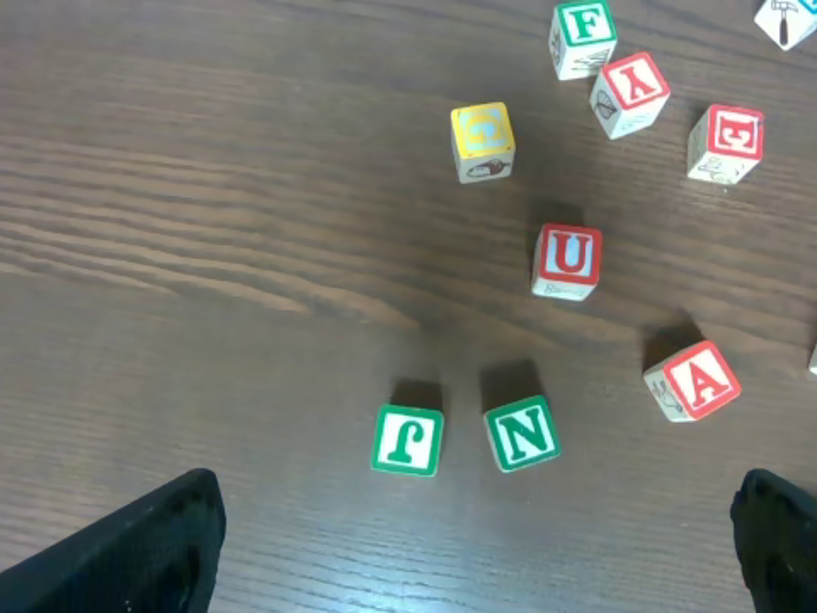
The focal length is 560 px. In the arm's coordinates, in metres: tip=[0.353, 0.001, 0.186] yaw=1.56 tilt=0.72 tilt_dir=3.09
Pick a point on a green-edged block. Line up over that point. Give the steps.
Green-edged block: at (521, 428)
Going straight down, the gripper lands at: (454, 473)
Error right in the picture ≈ 0.031 m
Error up in the picture ≈ 0.021 m
Picture right, in the arm's axes = (cos(yaw), sin(yaw)) = (cos(1.56), sin(1.56)) = (0.011, 1.000)
Picture up, in the arm's axes = (-sin(yaw), cos(yaw)) = (-1.000, 0.011)
Move = error right × picture right + error up × picture up = 0.031 × (0.011, 1.000) + 0.021 × (-1.000, 0.011) = (-0.021, 0.031) m
New position = tip + move = (0.353, 0.001) + (-0.021, 0.031) = (0.332, 0.032) m
Distance to move = √((-0.021)² + 0.031²) = 0.037 m
Already lined up (within 0.02 m)? 0.037 ≥ 0.02, so no
